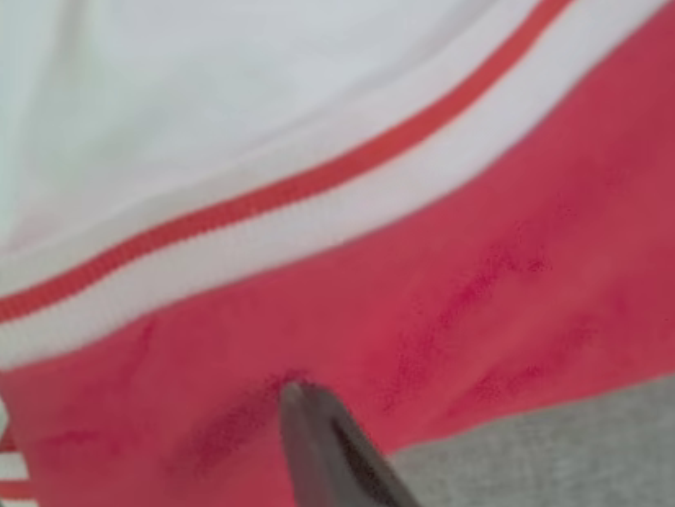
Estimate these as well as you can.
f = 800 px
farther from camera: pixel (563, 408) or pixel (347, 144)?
pixel (563, 408)
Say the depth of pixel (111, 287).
11.6 centimeters
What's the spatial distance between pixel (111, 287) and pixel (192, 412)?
2.4 centimeters
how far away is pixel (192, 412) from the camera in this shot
12.4 centimeters
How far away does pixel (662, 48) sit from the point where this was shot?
14.2 centimeters
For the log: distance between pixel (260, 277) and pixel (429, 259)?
2.7 centimeters
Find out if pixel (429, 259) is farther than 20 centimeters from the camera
no
